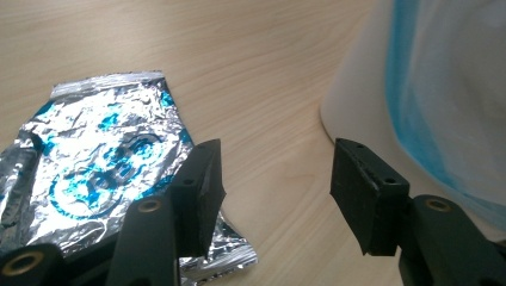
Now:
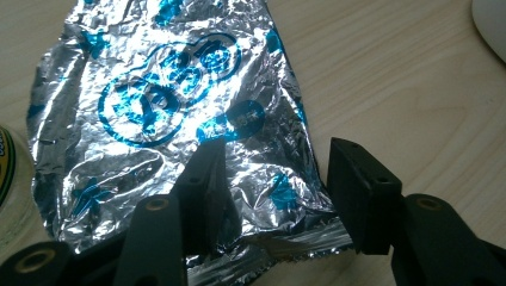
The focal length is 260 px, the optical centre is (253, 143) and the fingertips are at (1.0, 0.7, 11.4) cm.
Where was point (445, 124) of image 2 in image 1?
[302, 186]
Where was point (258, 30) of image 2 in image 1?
[173, 131]
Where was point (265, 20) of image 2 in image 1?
[178, 124]
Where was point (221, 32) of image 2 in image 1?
[148, 133]
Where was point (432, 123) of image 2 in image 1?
[294, 185]
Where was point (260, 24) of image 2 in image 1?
[175, 127]
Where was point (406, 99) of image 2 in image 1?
[279, 169]
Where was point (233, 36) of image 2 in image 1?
[156, 135]
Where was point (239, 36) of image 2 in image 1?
[161, 135]
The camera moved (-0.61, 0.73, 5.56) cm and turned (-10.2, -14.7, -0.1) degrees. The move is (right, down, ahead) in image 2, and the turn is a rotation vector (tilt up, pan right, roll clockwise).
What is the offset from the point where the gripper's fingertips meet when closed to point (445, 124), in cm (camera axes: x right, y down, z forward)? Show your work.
Same point in image 1: (302, 186)
Lens distortion: small
With the camera's turn undone = (302, 186) rotated by (10.2, 14.7, 0.1) degrees = (375, 141)
Disparity in x = 375 - 445 = -70 px
Pixels from centre = 375 - 253 = 122 px
Depth = (focal length * move right - pixels from centre * move ahead) / disparity = (260 * (-0.61) - 122 * 5.56) / (-70) = (-158.6 - 678.32) / (-70) = -836.92 / (-70) = 12.0 cm
Right of the camera = (x - centre x) * depth / focal length = (445 - 253) * 12.0 / 260 = 8.9 cm
Down from the camera = (y - centre y) * depth / focal length = (124 - 143) * 12.0 / 260 = -0.9 cm
From the fingertips = (right, down, depth) - fingertips = (8.9, -0.9, 12.0) - (1.0, 0.7, 11.4) = (7.9, -1.6, 0.6) cm
Between the fingers? no
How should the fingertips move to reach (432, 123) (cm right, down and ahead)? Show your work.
Same point in image 1: (294, 185)
Lens distortion: small
With the camera's turn undone = (294, 185) rotated by (10.2, 14.7, 0.1) degrees = (366, 140)
Disparity in x = 366 - 432 = -66 px
Pixels from centre = 366 - 253 = 113 px
Depth = (focal length * move right - pixels from centre * move ahead) / disparity = (260 * (-0.61) - 113 * 5.56) / (-66) = (-158.6 - 628.28) / (-66) = -786.88 / (-66) = 11.9 cm
Right of the camera = (x - centre x) * depth / focal length = (432 - 253) * 11.9 / 260 = 8.2 cm
Down from the camera = (y - centre y) * depth / focal length = (123 - 143) * 11.9 / 260 = -0.9 cm
From the fingertips = (right, down, depth) - fingertips = (8.2, -0.9, 11.9) - (1.0, 0.7, 11.4) = (7.2, -1.6, 0.5) cm
Between the fingers? no
